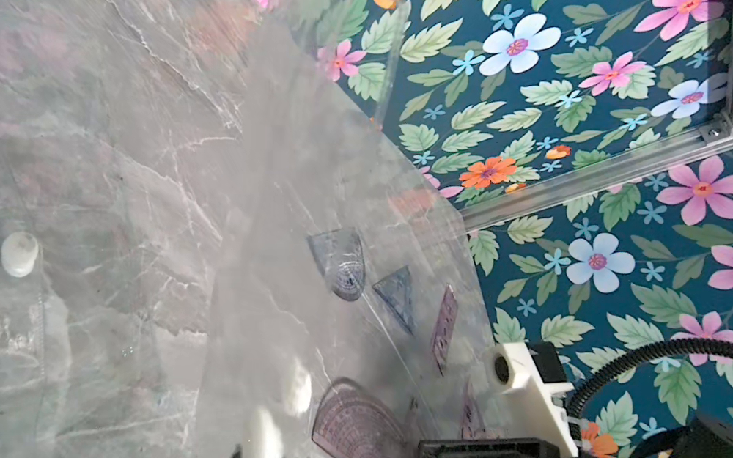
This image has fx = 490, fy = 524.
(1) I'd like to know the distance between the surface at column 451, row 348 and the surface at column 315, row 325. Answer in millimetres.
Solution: 310 millimetres
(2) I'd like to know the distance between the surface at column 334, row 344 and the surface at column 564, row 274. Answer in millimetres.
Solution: 609 millimetres
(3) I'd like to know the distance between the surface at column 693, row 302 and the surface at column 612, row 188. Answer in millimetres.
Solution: 187 millimetres
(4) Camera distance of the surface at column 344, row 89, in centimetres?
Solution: 60.7 centimetres
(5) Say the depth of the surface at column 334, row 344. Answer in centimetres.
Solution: 37.9 centimetres
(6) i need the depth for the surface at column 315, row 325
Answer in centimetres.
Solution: 36.2 centimetres
